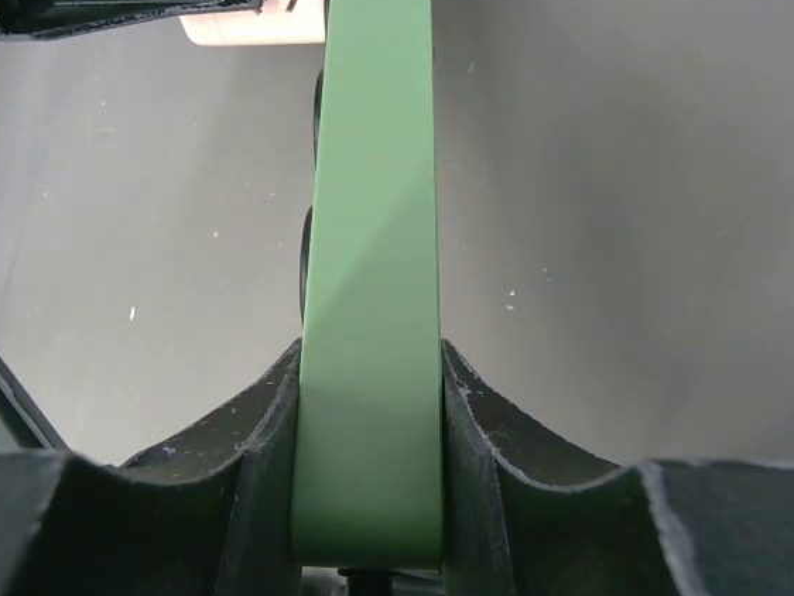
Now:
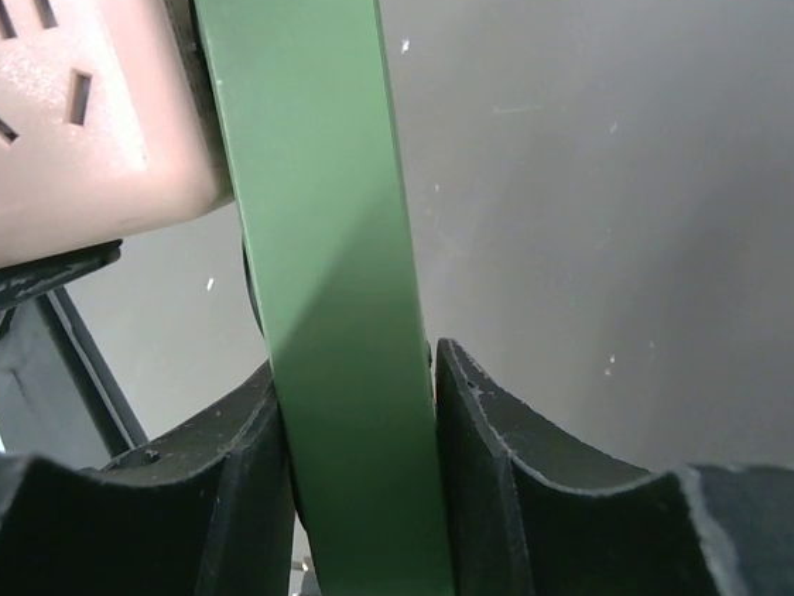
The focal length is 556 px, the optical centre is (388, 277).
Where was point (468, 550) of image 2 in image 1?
on the gripper
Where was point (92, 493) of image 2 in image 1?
on the gripper
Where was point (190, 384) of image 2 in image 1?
[128, 420]
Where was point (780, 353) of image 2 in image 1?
[657, 248]
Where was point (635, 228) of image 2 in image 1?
[505, 160]
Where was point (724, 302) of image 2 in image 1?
[598, 212]
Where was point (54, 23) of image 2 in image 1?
moved
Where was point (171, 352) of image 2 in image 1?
[106, 391]
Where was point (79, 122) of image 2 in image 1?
moved
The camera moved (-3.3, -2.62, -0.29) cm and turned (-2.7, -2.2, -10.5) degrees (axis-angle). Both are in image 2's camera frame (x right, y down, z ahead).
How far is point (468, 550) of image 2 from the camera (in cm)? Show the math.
In image 1: it moves with the camera, so can't triangulate
Estimated depth ~ 10.0 cm
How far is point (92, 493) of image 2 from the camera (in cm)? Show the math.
In image 1: it moves with the camera, so can't triangulate
Estimated depth ~ 4.1 cm
